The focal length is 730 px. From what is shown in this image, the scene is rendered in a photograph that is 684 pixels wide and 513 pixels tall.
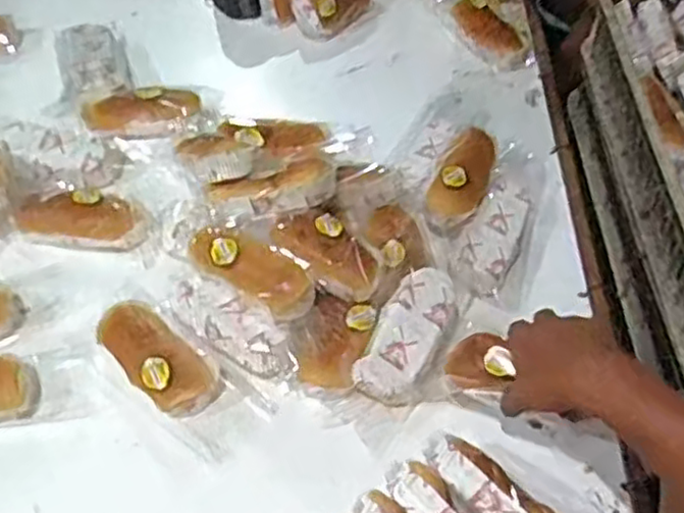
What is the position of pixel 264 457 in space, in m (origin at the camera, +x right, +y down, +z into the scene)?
(-0.075, 0.198, 0.709)

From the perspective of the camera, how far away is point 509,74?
112.0 centimetres

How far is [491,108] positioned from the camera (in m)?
1.03

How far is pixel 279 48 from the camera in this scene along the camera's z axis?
118.5cm

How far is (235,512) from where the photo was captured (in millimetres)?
687

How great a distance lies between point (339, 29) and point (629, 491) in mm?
814

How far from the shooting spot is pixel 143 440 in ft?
2.31

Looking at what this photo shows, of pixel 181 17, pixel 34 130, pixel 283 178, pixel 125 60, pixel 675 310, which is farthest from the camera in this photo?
pixel 181 17

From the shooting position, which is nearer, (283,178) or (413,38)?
(283,178)

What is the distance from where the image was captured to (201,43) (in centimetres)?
120.9

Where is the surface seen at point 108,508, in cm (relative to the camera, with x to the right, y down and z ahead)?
(-21.3, 23.4, 67.3)

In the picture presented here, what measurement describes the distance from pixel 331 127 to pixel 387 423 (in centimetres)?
43.4

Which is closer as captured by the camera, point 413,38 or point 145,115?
point 145,115

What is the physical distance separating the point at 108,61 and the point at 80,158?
0.643 feet

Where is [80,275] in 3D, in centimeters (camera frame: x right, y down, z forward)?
(-28.8, 2.5, 84.4)

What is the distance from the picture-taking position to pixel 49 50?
1161 millimetres

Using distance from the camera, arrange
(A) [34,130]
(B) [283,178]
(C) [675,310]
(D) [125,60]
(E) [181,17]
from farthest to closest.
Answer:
(E) [181,17], (D) [125,60], (A) [34,130], (B) [283,178], (C) [675,310]

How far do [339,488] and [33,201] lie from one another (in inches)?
18.82

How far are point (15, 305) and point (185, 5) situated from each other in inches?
24.70

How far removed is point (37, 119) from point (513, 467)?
0.72m

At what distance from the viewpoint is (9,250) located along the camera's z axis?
2.809ft

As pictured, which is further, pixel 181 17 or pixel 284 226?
pixel 181 17

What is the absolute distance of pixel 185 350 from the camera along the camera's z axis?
0.74 meters
